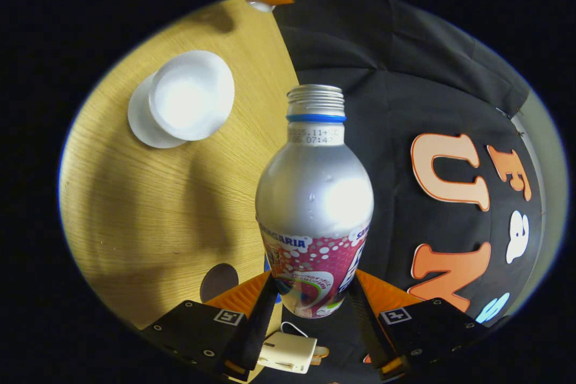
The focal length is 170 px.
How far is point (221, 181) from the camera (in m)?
0.269
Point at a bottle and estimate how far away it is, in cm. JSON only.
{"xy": [315, 191], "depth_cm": 6.9}
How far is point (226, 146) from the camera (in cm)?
27.1
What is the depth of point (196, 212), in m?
0.218
